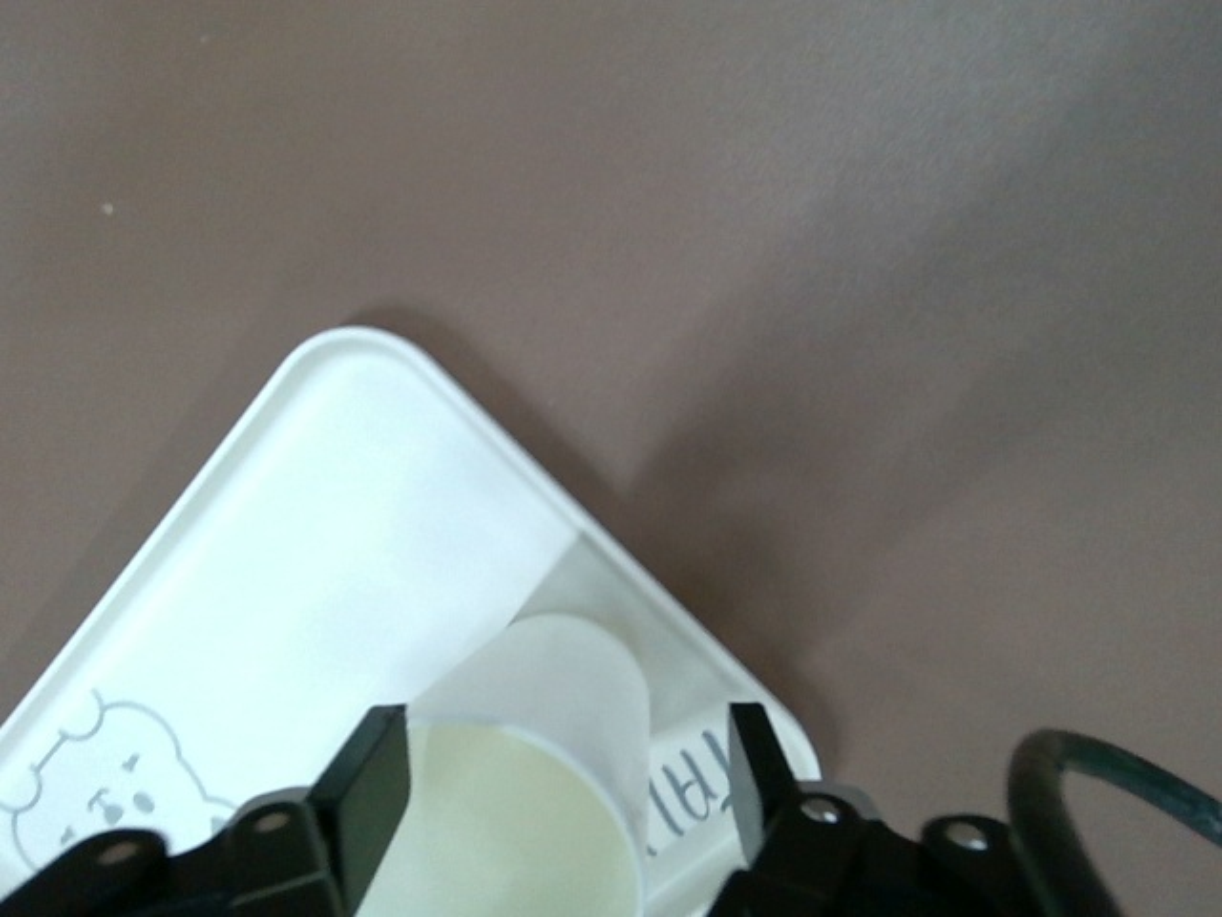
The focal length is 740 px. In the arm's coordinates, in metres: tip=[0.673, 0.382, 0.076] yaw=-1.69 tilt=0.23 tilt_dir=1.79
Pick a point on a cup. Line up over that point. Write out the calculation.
Cup: pixel (524, 820)
Where the gripper would land: (566, 730)
Offset right in the image ≈ -0.003 m
Offset up in the image ≈ -0.008 m
Image right, in the arm's axes = (cos(yaw), sin(yaw)) = (cos(-1.69), sin(-1.69)) = (-0.119, -0.993)
Image up, in the arm's axes = (-sin(yaw), cos(yaw)) = (0.993, -0.119)
Move = offset right * image right + offset up * image up = -0.003 * (-0.119, -0.993) + (-0.008) * (0.993, -0.119) = (-0.008, 0.004) m
Goal = tip + move = (0.673, 0.382) + (-0.008, 0.004) = (0.665, 0.386) m
Distance to move = sqrt((-0.008)^2 + 0.004^2) = 0.009 m
Lined up before moving (within 0.02 m)? 0.009 < 0.02, so yes
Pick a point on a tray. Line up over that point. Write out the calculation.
Tray: pixel (367, 526)
Where the gripper would land: (566, 730)
Offset right in the image ≈ -0.086 m
Offset up in the image ≈ 0.023 m
Image right, in the arm's axes = (cos(yaw), sin(yaw)) = (cos(-1.69), sin(-1.69)) = (-0.119, -0.993)
Image up, in the arm's axes = (-sin(yaw), cos(yaw)) = (0.993, -0.119)
Move = offset right * image right + offset up * image up = -0.086 * (-0.119, -0.993) + 0.023 * (0.993, -0.119) = (0.033, 0.083) m
Goal = tip + move = (0.673, 0.382) + (0.033, 0.083) = (0.706, 0.465) m
Distance to move = sqrt(0.033^2 + 0.083^2) = 0.089 m
Lined up before moving (within 0.02 m)? 0.089 >= 0.02, so no
